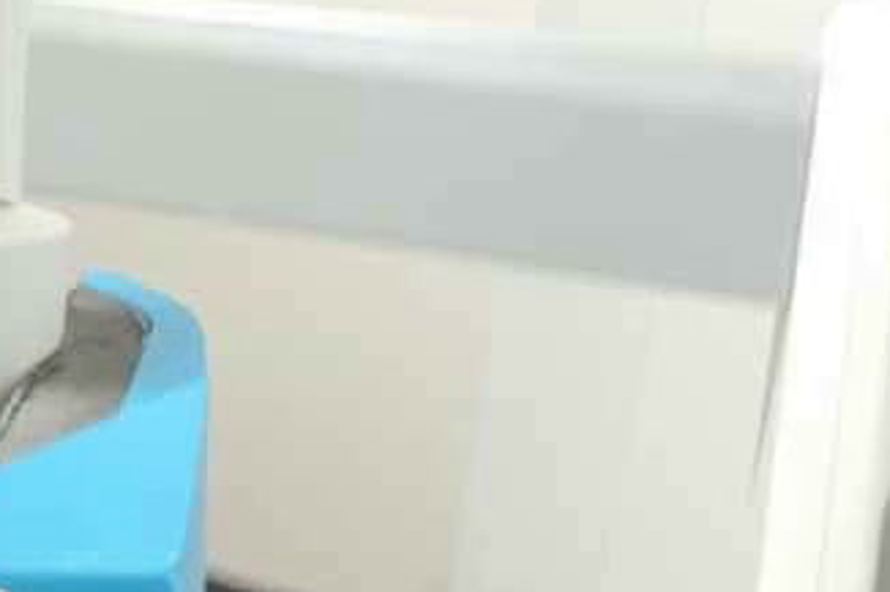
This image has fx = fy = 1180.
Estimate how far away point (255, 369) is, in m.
1.113
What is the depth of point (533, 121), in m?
0.259
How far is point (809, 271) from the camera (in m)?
0.240
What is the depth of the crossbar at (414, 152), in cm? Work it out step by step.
Real span ≈ 5.0 cm
Edge pixels: (404, 246), (428, 27)
Span in pixels = √((428 − 404)² + (246 − 27)²) = 220 px
Depth = focal length × real span / span in pixels = 1180 × 5.0 / 220 = 26.8 cm
